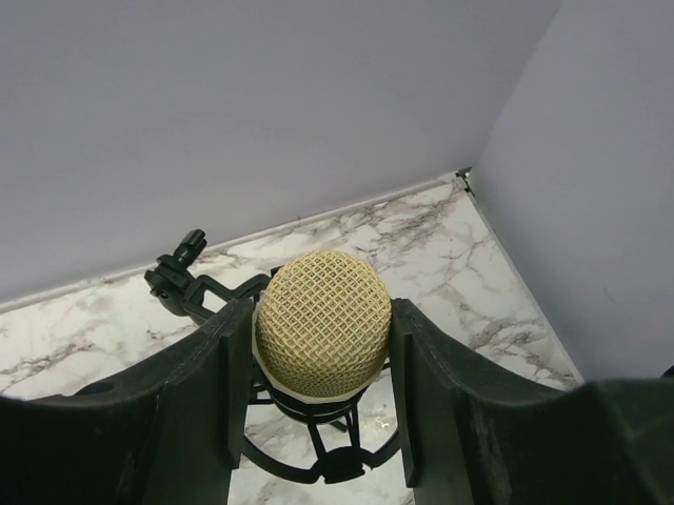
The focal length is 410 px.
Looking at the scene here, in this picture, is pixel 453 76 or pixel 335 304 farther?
pixel 453 76

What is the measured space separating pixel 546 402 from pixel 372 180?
21.12 inches

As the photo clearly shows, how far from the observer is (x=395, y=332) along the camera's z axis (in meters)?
0.117

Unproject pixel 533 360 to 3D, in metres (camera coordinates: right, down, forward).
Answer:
(0.234, 0.128, 0.497)

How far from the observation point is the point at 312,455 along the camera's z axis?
0.438m

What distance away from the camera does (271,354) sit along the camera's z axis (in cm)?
12.5

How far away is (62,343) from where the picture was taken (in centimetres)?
47.6

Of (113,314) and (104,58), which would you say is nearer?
(104,58)

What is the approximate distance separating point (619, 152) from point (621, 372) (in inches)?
9.99

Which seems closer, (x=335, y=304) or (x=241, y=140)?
(x=335, y=304)

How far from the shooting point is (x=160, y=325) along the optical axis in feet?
1.612

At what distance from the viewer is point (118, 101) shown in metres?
0.327

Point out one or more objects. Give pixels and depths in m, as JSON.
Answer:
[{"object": "cream microphone", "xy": [321, 316], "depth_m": 0.126}]

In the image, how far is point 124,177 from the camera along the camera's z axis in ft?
1.310

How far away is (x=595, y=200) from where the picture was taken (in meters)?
0.442

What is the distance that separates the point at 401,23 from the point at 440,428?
378 millimetres

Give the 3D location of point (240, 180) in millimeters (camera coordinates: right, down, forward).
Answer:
(-112, -84, 465)

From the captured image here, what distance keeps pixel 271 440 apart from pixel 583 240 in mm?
417
